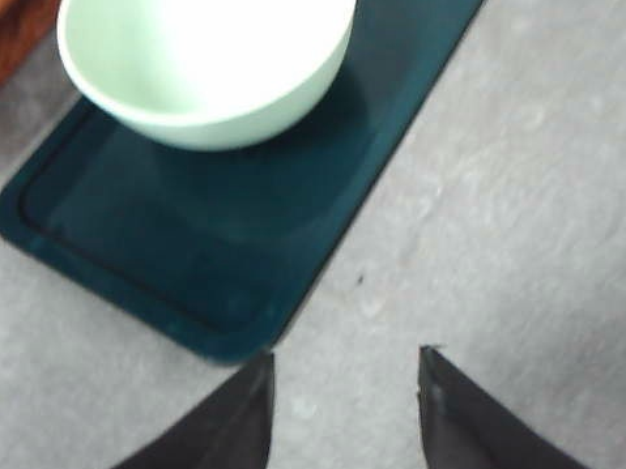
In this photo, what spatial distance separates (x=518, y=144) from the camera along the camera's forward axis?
0.28 m

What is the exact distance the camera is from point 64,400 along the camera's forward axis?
262 millimetres

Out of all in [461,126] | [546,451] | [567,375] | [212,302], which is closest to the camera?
[546,451]

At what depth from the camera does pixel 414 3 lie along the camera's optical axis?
31.9 centimetres

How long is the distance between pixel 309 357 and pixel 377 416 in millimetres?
37

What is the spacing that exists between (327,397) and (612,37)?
23.0 centimetres

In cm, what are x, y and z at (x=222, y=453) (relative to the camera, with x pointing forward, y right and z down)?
(8.7, -1.3, 3.2)

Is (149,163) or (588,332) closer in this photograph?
(588,332)

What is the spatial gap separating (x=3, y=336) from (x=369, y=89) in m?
0.21

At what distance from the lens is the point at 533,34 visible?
30.4cm

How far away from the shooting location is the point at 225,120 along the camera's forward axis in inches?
9.34

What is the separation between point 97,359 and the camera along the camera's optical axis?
0.877 feet

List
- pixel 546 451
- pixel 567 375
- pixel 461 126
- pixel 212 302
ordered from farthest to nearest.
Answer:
pixel 461 126 → pixel 212 302 → pixel 567 375 → pixel 546 451

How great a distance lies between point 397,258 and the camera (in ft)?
0.87

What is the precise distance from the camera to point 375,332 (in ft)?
0.83

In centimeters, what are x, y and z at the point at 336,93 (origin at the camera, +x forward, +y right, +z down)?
(30.4, 1.2, -7.3)

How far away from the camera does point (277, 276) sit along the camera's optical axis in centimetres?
26.7

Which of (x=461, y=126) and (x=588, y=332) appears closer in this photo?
(x=588, y=332)

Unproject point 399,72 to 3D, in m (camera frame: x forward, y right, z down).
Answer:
(0.303, 0.045, -0.084)

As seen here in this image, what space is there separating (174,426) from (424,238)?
0.19 meters

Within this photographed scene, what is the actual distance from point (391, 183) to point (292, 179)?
48mm

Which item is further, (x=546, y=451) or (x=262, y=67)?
(x=262, y=67)
